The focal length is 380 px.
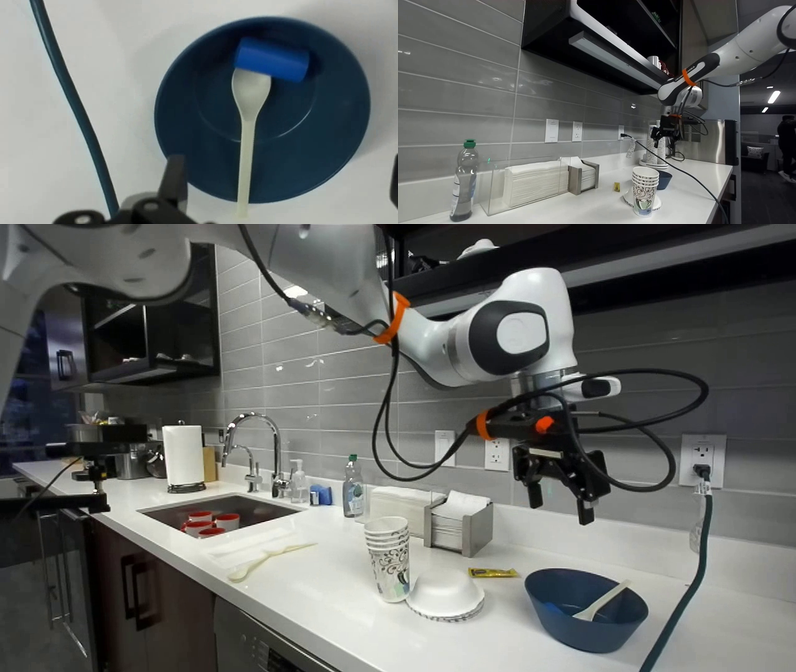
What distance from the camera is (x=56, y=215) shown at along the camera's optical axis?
1.523ft

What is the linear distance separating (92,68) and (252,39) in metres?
0.150

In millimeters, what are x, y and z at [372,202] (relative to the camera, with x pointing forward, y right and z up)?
(437, 203, -106)

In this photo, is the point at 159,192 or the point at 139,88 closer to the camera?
the point at 159,192

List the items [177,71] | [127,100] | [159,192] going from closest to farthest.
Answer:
[159,192] < [177,71] < [127,100]

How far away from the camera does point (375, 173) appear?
16.31 inches

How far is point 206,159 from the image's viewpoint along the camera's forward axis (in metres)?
0.362

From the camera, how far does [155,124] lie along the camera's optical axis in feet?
1.017

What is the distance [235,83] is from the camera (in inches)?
13.90

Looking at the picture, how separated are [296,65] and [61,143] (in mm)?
252

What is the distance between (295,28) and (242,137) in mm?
117

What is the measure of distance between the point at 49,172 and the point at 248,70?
25.1cm

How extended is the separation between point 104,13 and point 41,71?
0.087 metres

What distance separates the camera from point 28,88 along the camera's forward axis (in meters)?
0.376

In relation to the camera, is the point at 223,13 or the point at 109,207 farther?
the point at 223,13

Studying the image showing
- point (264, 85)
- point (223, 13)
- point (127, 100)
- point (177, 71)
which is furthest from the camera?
point (127, 100)

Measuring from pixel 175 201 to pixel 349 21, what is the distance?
26.9 centimetres

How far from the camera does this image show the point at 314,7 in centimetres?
32.4

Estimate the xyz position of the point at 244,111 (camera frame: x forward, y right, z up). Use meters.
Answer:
(0.358, 0.043, 0.000)

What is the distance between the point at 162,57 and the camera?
0.352m

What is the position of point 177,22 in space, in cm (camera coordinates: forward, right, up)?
(33.5, -1.8, 7.7)

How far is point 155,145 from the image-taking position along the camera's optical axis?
0.403 m

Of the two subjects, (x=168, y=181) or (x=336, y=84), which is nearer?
(x=168, y=181)
